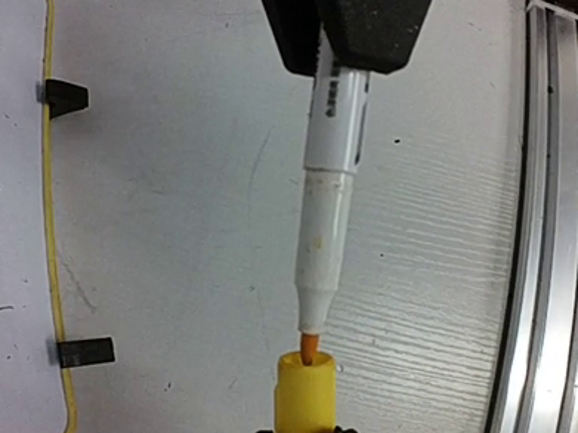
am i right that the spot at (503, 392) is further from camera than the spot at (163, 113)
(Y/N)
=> N
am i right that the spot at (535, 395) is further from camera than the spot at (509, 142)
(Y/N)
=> N
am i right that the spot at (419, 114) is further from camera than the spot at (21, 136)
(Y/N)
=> Y
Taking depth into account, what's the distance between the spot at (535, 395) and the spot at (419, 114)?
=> 7.7 in
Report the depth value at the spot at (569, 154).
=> 12.3 in
